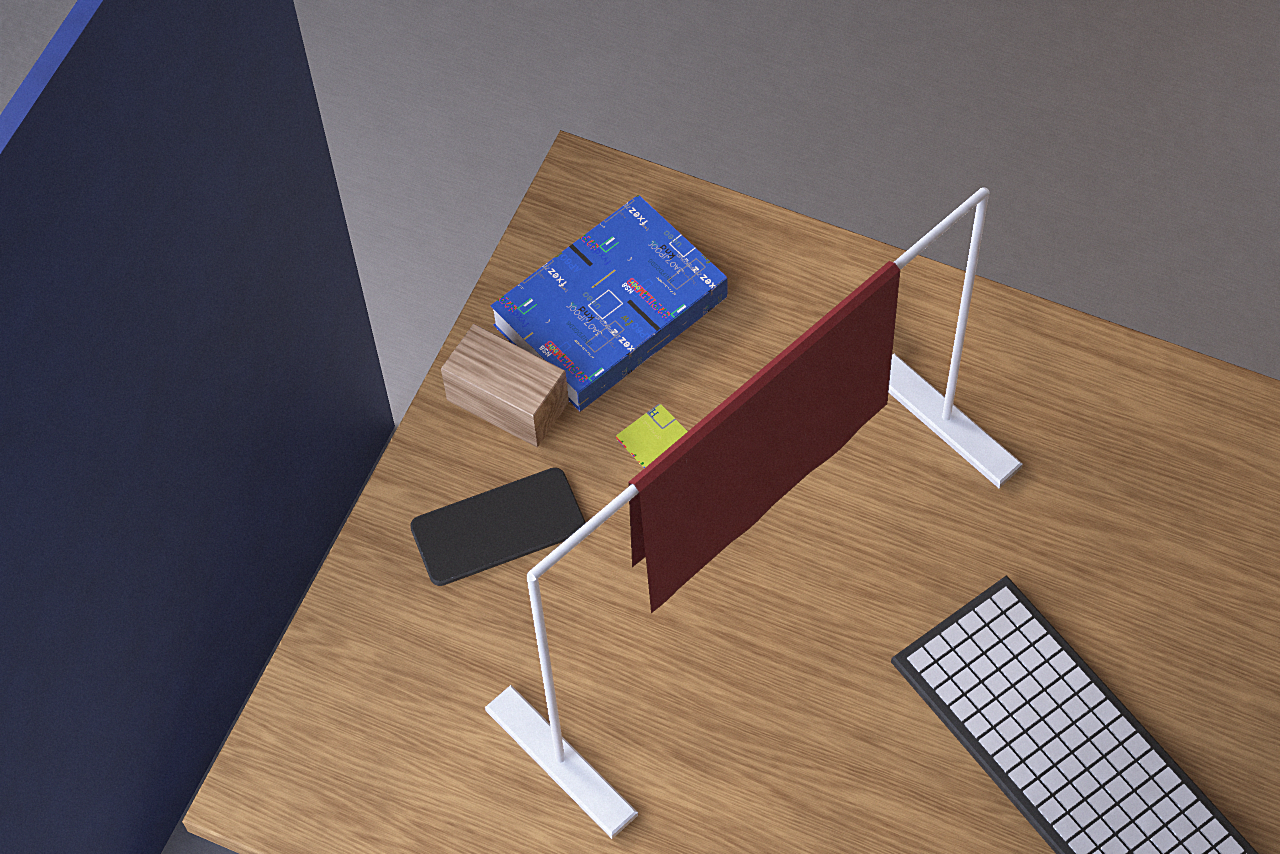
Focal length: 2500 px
From the camera, how far is the phone at (x=497, y=526) (m)? Digits only.
=> 2.23
From the camera, how far is the keyboard at (x=1058, y=735) (m)? Digits only.
=> 2.12
From the camera, how far is the block at (x=505, y=385) (m)? Digits only.
=> 2.24
From the camera, how far is the spot at pixel (x=557, y=381) (m)? Digits only.
=> 2.24
From the camera, how far is the spot at pixel (x=564, y=378) (m)? Digits only.
=> 2.25
